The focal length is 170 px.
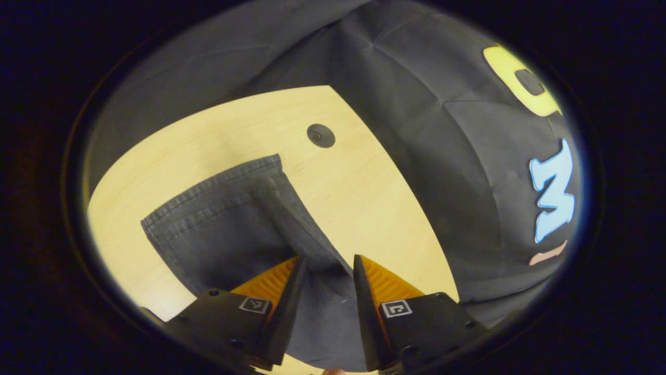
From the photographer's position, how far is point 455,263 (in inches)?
22.41

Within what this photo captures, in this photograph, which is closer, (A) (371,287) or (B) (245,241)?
(A) (371,287)

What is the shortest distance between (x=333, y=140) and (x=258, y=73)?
81.8 centimetres

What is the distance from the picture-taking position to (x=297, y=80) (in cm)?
73.8

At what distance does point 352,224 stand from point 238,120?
29.7 centimetres

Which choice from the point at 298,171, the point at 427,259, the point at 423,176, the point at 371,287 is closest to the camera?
the point at 371,287

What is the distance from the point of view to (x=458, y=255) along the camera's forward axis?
0.550 m

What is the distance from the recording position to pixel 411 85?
1.376 ft

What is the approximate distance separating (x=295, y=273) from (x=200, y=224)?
0.146 m

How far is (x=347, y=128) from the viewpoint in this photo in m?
0.388

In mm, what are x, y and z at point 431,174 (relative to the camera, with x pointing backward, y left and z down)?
(-532, -367, -67)

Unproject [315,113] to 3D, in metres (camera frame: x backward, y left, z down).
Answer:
(-0.348, 0.038, -0.203)

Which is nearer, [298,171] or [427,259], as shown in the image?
[298,171]

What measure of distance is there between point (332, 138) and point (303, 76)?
69.3cm

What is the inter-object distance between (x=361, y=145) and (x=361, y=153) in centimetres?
2.9

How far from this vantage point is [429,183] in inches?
21.65

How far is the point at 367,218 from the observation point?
31.2 centimetres

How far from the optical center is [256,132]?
0.830ft

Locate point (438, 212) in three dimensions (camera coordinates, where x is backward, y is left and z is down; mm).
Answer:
(-568, -432, 101)

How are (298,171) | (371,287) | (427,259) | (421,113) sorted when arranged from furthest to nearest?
(421,113) → (427,259) → (298,171) → (371,287)

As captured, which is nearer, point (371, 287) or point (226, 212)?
point (371, 287)

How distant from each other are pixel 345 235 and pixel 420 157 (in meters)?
0.456

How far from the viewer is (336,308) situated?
0.199 m
